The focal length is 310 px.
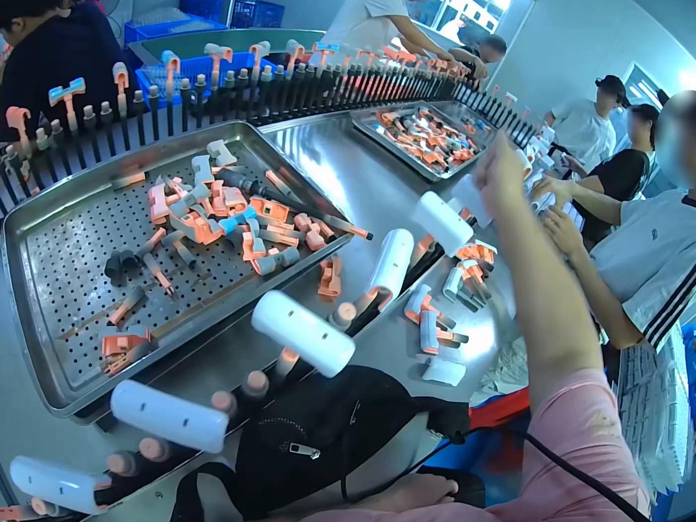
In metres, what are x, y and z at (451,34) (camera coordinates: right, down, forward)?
(1.575, -3.271, 3.338)

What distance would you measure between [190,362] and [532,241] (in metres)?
0.506

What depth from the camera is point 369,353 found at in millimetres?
525

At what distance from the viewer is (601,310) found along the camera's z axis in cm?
52.3

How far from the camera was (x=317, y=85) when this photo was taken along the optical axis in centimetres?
83.0

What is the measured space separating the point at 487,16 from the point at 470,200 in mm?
4348

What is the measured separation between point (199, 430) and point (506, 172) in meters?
0.417

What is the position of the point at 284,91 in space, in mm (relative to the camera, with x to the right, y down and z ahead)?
(-175, -482, 756)

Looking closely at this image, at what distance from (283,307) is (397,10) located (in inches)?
55.45

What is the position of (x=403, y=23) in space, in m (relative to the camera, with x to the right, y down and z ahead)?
(0.269, -1.048, 1.035)

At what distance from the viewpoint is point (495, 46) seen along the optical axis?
5.411 ft

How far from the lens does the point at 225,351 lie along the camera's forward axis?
445 millimetres

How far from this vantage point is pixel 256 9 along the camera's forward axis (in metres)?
2.869

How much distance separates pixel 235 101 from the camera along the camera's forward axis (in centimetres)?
70.3

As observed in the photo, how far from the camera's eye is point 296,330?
0.206 meters

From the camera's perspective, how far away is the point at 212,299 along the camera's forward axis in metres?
0.421
